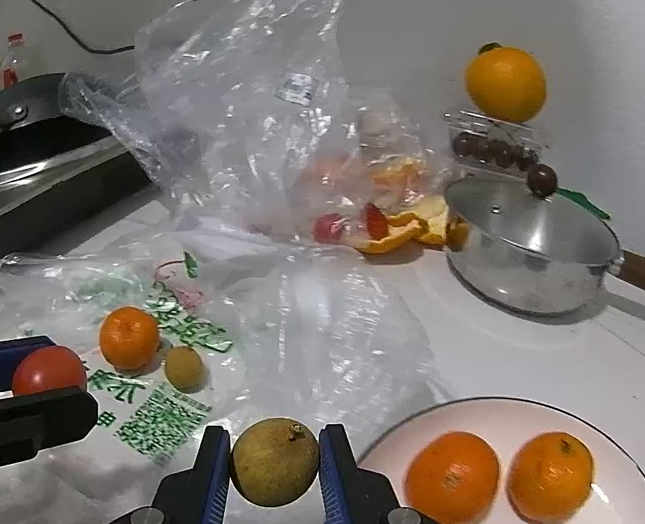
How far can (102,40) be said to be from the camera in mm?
643

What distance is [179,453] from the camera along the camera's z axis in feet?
0.662

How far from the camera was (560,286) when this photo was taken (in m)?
0.294

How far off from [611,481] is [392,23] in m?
0.573

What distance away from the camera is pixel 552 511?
15.0cm

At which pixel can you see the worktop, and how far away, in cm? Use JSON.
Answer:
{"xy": [523, 343], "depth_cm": 29.7}

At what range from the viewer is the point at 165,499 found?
0.077 metres

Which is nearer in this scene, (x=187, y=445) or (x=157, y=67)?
(x=187, y=445)

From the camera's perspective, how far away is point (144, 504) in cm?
17.2

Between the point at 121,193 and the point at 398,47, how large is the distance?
0.419 m

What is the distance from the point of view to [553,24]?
45.9cm

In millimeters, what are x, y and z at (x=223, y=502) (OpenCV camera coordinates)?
(-23, 57, 89)

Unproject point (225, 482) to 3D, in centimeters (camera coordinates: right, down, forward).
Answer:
(-2.3, 5.4, 9.5)

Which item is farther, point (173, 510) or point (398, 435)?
point (398, 435)

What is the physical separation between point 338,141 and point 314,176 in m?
0.038

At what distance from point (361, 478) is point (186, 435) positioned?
15.6 cm

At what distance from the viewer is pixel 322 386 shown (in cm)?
19.8
